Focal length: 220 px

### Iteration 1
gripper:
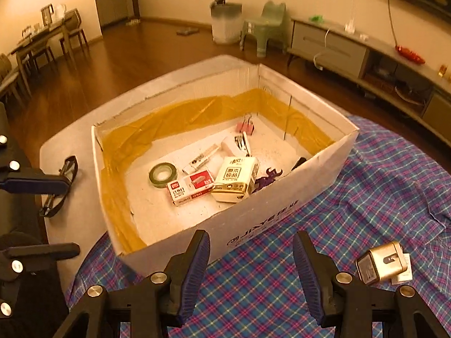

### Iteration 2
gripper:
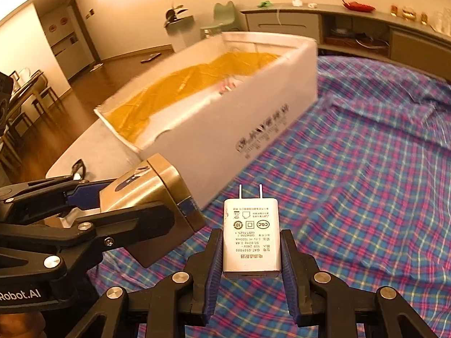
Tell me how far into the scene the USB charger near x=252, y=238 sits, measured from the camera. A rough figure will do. 4 inches
